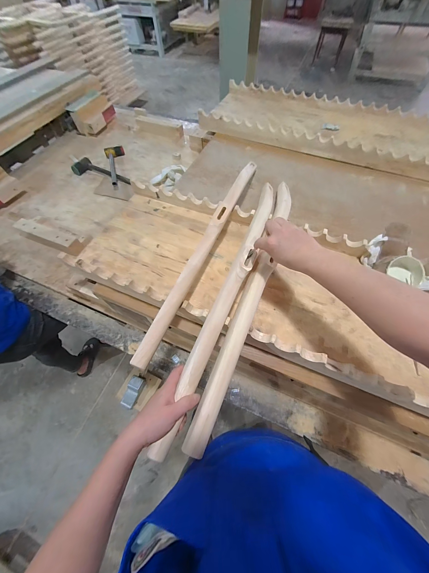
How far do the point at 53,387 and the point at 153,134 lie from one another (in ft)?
5.19

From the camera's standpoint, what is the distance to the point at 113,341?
0.67 metres

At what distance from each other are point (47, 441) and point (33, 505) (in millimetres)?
262

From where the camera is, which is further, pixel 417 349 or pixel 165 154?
pixel 165 154

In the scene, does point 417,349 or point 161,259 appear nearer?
point 417,349

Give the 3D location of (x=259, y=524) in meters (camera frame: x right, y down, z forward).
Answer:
(0.039, 0.210, 0.185)

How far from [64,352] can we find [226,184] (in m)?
1.15

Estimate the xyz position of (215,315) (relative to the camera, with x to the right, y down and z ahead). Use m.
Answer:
(0.002, 0.059, 0.425)

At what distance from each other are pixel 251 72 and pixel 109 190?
150.1 cm

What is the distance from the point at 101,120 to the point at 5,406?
1748 millimetres

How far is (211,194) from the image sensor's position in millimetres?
728

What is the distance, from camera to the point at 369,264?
53.8 cm

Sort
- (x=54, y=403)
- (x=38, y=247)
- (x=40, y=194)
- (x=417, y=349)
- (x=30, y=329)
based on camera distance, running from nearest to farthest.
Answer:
(x=417, y=349) → (x=30, y=329) → (x=38, y=247) → (x=40, y=194) → (x=54, y=403)

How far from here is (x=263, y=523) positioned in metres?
0.18

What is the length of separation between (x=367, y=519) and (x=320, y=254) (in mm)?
305

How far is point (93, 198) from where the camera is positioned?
3.144 ft

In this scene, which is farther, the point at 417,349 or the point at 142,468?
the point at 142,468

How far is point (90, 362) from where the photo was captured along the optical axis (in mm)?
1300

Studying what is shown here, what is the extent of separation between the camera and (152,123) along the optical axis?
3.915 ft

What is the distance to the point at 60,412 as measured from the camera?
48.34 inches

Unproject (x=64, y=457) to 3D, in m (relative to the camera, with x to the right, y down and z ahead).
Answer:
(-0.791, 0.896, 1.107)

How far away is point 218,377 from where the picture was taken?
372mm

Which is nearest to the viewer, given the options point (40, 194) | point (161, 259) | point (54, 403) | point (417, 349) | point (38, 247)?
point (417, 349)
